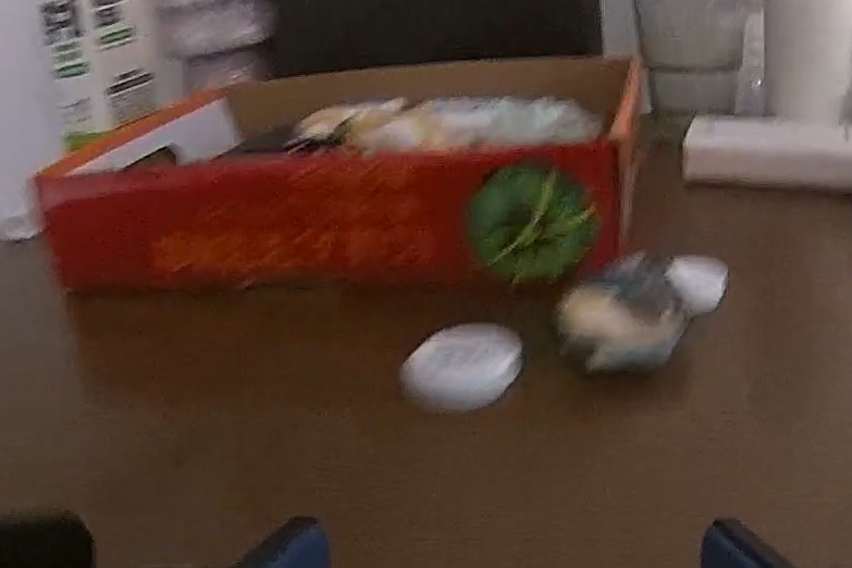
**Question:** Assuming the red cardboard box at column 340, row 226 stays put, should the white round lid at column 461, row 366 be carried down or up in the picture to reach it? Answer in JSON.
**Answer:** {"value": "up"}

**Question:** Compared with the white round lid at column 461, row 366, is the crumpled colourful wrapper at column 624, row 311 further right or left in the photo? Answer in JSON.
**Answer:** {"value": "right"}

**Question:** The camera is staying still. Which way should the brown wooden worktop at column 624, row 459 move so it's centred from side to side in the photo? Answer in JSON.
**Answer:** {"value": "left"}

